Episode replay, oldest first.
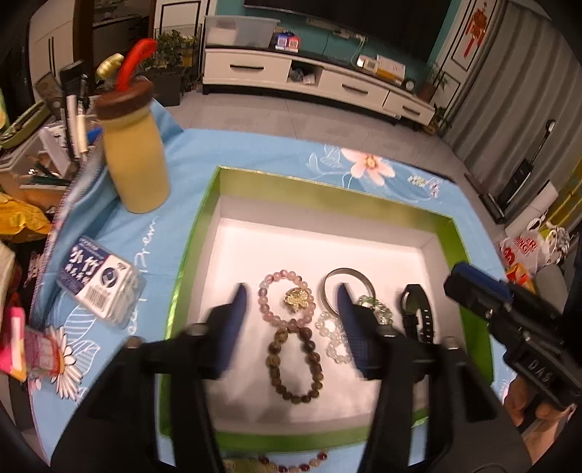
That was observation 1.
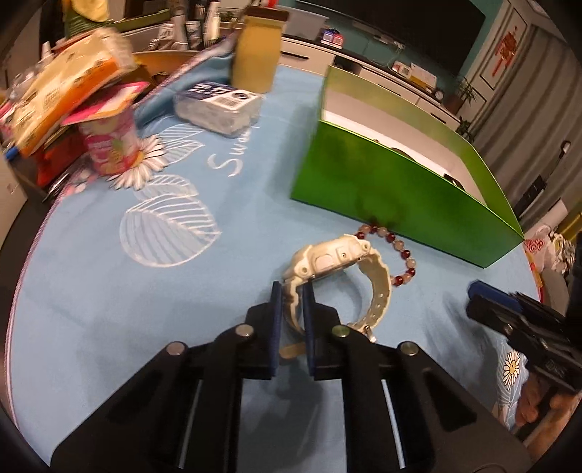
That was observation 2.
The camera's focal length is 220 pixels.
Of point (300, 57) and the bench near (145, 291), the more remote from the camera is point (300, 57).
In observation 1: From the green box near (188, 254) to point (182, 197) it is five inches.
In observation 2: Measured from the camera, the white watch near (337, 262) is four inches away.
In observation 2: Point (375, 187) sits six inches from the camera.
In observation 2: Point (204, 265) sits five inches from the camera.
